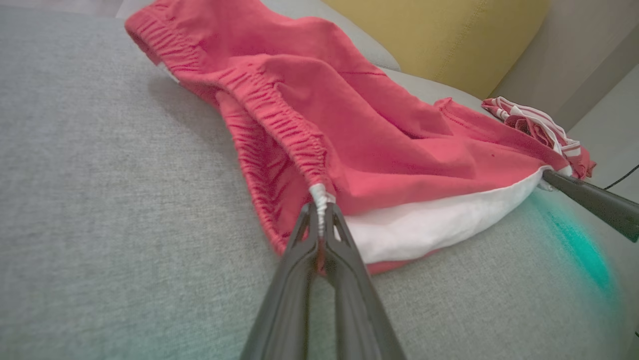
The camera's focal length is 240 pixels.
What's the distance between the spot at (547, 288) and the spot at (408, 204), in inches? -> Roughly 5.1 inches in a straight line.
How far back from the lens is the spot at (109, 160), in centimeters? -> About 10.8 centimeters.
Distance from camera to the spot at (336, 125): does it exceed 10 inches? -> no
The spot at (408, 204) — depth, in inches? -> Looks like 6.1 inches.
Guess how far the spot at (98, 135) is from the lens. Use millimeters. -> I'd estimate 114 millimeters.
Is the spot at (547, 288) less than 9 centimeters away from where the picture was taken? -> no
